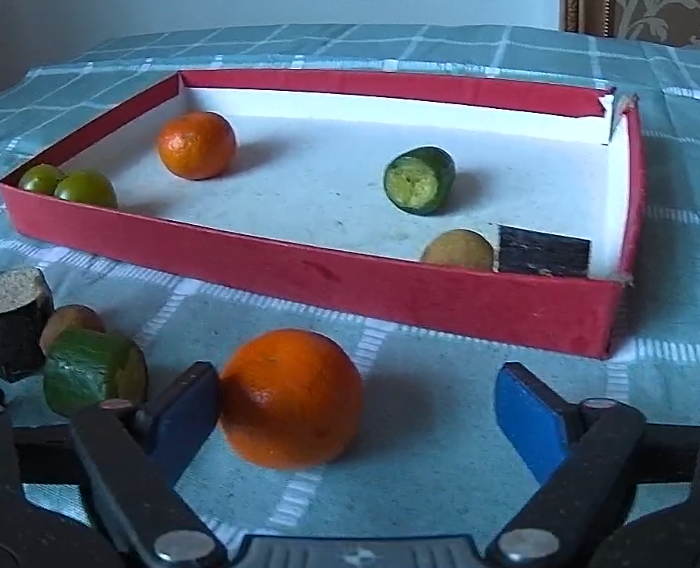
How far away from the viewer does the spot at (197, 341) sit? 22.7 cm
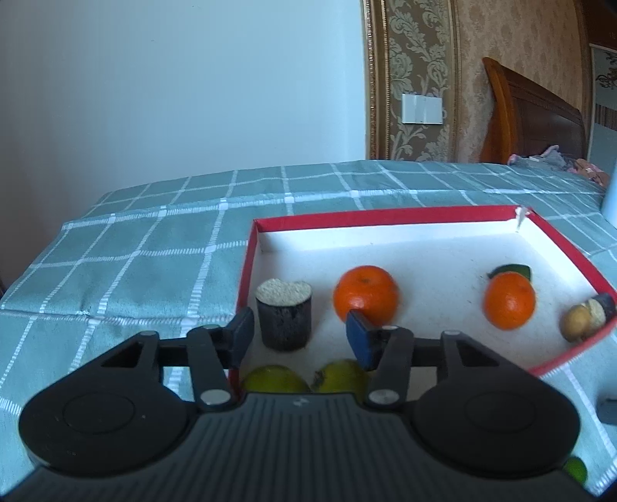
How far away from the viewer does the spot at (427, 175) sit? 48.1 cm
